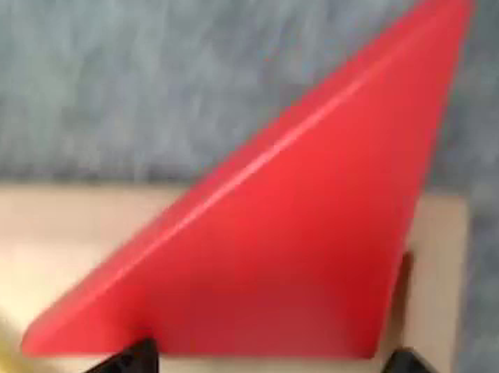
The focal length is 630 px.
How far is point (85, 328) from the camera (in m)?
0.123
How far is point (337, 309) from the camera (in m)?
0.120
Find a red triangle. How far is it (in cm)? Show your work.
Position in the image: (276, 256)
Opposite edges: (233, 152), (380, 328)
Size in the image = √((380 - 233)² + (328 - 152)²) = 229 px
Physical size ≈ 4.4 cm
Distance from the camera = focal length × physical size / size in the image = 630 × 4.4 / 229 = 12.1 cm
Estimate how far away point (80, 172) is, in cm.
12.4
